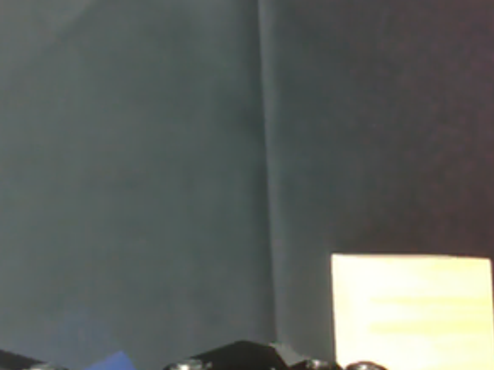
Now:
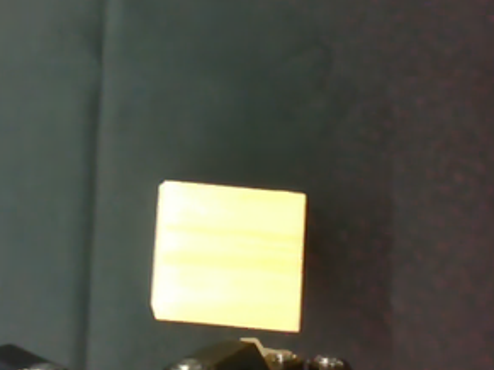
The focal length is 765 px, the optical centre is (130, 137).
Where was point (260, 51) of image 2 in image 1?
[408, 124]
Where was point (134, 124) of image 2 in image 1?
[301, 200]
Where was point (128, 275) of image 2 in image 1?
[311, 339]
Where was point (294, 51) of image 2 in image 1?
[439, 121]
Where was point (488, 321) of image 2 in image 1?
out of view
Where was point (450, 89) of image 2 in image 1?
out of view
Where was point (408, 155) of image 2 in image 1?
out of view
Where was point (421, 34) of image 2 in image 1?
out of view
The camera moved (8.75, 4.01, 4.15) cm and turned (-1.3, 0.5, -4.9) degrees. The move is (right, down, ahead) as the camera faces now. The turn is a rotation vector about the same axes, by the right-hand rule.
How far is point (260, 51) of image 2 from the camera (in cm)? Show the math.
Same point in image 1: (408, 124)
Lens distortion: small
Corrected for the turn = (408, 124) rotated by (1.3, -0.5, 4.9) degrees = (401, 130)
Shift in x = 401 - 260 = 141 px
Pixels from centre = 401 - 130 = 271 px
Depth = (focal length * move right - pixels from centre * move ahead) / shift = (765 * 8.75 - 271 * 4.15) / 141 = (6693.75 - 1124.65) / 141 = 5569.1 / 141 = 39.5 cm
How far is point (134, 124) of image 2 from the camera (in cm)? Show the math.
Same point in image 1: (301, 200)
Lens distortion: small
Corrected for the turn = (301, 200) rotated by (1.3, -0.5, 4.9) degrees = (288, 197)
Shift in x = 288 - 134 = 154 px
Pixels from centre = 288 - 130 = 158 px
Depth = (focal length * move right - pixels from centre * move ahead) / shift = (765 * 8.75 - 158 * 4.15) / 154 = (6693.75 - 655.7) / 154 = 6038.05 / 154 = 39.2 cm
